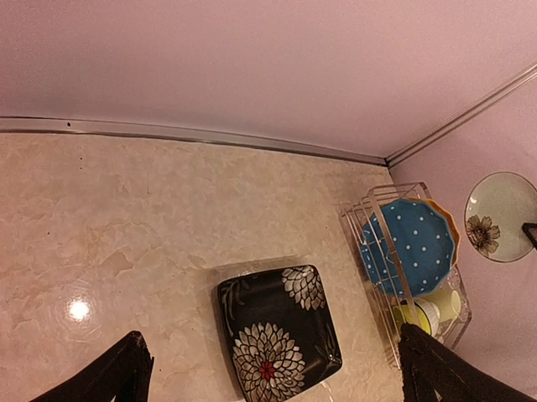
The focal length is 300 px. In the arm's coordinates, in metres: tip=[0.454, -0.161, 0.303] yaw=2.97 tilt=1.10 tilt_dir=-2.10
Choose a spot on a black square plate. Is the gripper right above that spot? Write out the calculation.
Black square plate: at (278, 327)
Spot straight below the gripper: (134, 348)
Gap right in the image ~ 0.208 m
Gap up in the image ~ 0.047 m
Image right, in the arm's axes = (cos(yaw), sin(yaw)) = (cos(2.97), sin(2.97)) = (-0.985, 0.171)
Image up, in the arm's axes = (-sin(yaw), cos(yaw)) = (-0.171, -0.985)
Move = gap right * image right + gap up * image up = 0.208 * (-0.985, 0.171) + 0.047 * (-0.171, -0.985) = (-0.213, -0.011) m
Goal = tip + move = (0.454, -0.161) + (-0.213, -0.011) = (0.241, -0.172) m
Length of the move = sqrt((-0.213)**2 + (-0.011)**2) = 0.213 m
Lined up (within 0.02 m)? 0.213 >= 0.02, so no
